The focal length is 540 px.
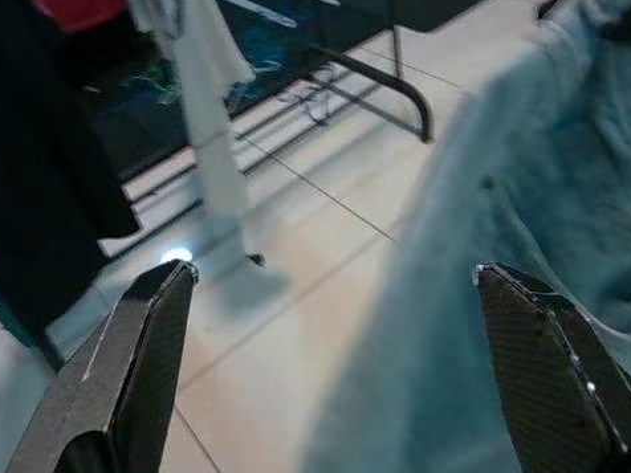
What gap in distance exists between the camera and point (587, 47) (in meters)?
0.18

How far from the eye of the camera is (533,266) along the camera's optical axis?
0.22m

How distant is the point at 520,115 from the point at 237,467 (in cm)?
84.2

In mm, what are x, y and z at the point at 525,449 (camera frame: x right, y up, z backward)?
(35, -35, -92)

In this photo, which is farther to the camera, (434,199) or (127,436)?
(434,199)

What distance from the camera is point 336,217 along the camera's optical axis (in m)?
1.23

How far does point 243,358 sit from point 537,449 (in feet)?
3.18

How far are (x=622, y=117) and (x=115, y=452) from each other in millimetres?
200

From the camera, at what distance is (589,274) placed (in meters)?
0.22

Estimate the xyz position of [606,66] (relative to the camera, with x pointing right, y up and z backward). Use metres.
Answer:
(0.103, 0.060, -0.188)

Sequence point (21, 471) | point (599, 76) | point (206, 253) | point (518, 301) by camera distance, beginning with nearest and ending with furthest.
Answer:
point (21, 471) < point (518, 301) < point (599, 76) < point (206, 253)

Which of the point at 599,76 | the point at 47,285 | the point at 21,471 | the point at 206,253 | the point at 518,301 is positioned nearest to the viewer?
the point at 21,471

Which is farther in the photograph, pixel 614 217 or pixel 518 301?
pixel 614 217

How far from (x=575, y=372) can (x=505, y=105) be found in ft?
0.44

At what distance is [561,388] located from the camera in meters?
0.08

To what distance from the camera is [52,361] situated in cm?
95.5

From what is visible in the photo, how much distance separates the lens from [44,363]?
3.539 feet

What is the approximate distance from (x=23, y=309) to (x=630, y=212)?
0.89 meters

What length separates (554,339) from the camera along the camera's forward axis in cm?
8.3

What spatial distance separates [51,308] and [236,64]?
0.52 meters

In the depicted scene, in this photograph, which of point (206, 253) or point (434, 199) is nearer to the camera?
point (434, 199)

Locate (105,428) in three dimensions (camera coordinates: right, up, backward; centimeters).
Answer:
(-2.6, -2.4, -6.8)

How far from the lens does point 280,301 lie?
1098mm
